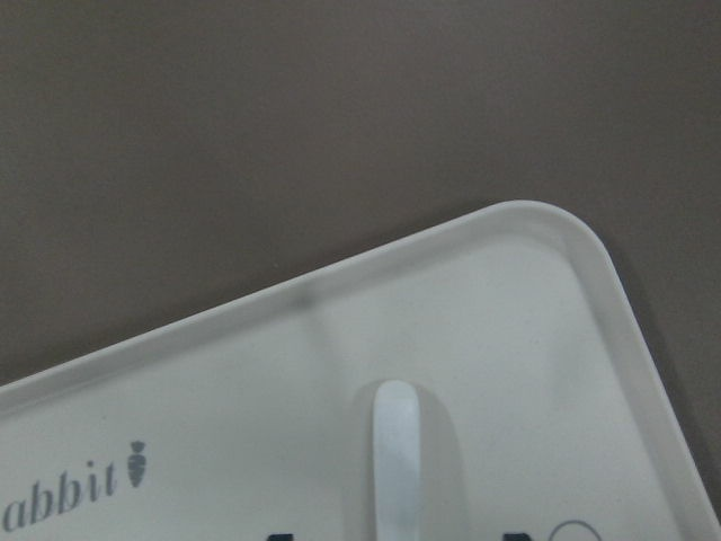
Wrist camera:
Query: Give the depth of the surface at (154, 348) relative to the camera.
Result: It's 20.3 cm away.
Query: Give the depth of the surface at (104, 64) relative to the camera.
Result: It's 21.8 cm away.
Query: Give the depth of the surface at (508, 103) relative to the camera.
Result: It's 21.5 cm away.
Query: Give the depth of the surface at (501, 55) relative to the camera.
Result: It's 21.7 cm away.
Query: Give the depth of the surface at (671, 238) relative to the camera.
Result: It's 20.9 cm away.
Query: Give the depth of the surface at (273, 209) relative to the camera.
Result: It's 21.2 cm away.
